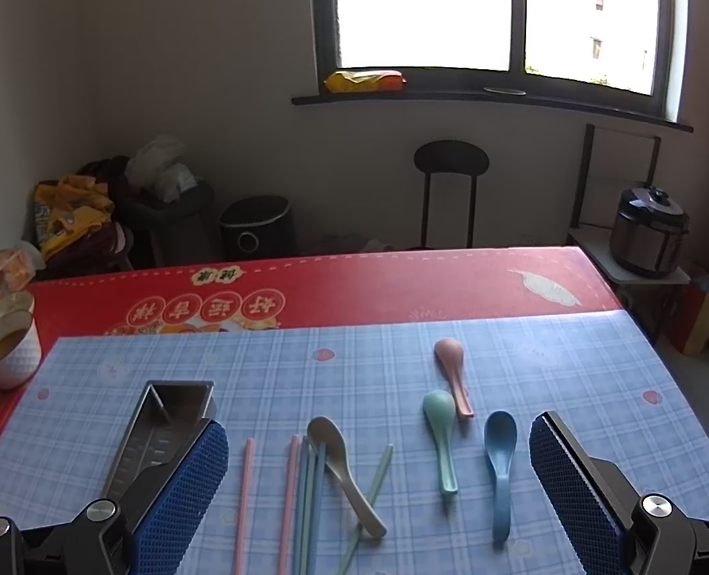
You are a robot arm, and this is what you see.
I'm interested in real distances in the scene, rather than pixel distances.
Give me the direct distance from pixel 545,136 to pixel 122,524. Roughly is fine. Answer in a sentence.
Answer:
Taking depth into account, pixel 545,136 and pixel 122,524 are 61 inches apart.
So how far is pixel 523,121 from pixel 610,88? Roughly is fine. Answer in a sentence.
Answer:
In the real scene, pixel 523,121 and pixel 610,88 are separated by 19 inches, point to point.
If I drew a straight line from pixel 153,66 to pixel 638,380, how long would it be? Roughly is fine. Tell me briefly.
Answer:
Going straight from pixel 153,66 to pixel 638,380 covers 61 inches.
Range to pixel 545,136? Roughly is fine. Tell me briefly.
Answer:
The depth of pixel 545,136 is 51 inches.
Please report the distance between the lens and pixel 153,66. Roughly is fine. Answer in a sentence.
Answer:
The estimated depth of pixel 153,66 from the camera is 46 inches.
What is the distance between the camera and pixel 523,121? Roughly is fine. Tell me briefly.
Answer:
Pixel 523,121 has a depth from the camera of 50 inches.
